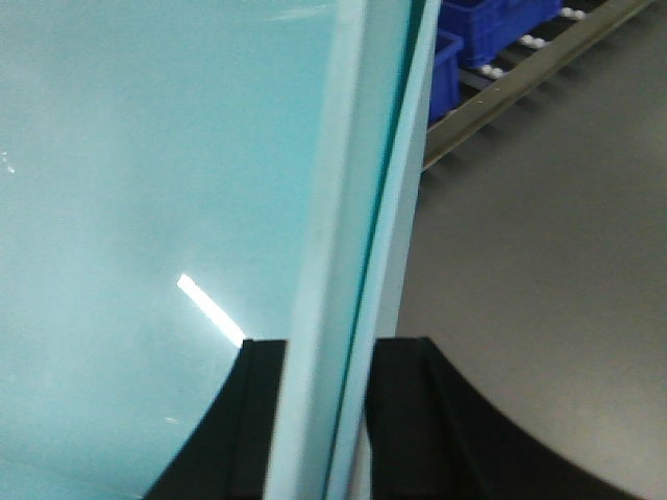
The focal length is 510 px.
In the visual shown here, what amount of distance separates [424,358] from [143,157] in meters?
0.158

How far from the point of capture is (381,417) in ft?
0.292

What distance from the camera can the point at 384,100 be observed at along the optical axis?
0.368ft

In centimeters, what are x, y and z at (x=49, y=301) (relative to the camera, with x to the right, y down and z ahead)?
(-12.0, 2.9, 21.8)

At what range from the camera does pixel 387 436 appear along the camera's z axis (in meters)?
0.085

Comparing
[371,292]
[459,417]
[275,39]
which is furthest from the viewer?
[275,39]

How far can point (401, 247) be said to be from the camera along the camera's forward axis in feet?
0.460

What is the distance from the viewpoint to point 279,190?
208 millimetres

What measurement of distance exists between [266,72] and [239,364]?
139mm

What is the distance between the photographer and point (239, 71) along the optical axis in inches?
8.13

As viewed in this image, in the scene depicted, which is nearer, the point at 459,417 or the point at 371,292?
the point at 459,417

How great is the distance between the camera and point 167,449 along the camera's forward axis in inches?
8.21

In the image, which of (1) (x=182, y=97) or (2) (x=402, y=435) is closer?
(2) (x=402, y=435)

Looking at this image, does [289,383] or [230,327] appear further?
[230,327]

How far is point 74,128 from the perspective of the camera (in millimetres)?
215

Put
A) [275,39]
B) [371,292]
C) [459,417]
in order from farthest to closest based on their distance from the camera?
1. [275,39]
2. [371,292]
3. [459,417]

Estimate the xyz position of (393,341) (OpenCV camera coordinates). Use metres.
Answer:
(0.012, 0.023, 0.108)

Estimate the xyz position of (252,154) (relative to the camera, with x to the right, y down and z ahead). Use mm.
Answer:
(-33, -32, 209)

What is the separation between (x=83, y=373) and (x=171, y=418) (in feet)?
0.137

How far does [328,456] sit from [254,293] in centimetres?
11.6

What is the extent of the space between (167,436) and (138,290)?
0.061 m

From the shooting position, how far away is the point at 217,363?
20.4cm

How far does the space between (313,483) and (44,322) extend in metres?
0.177
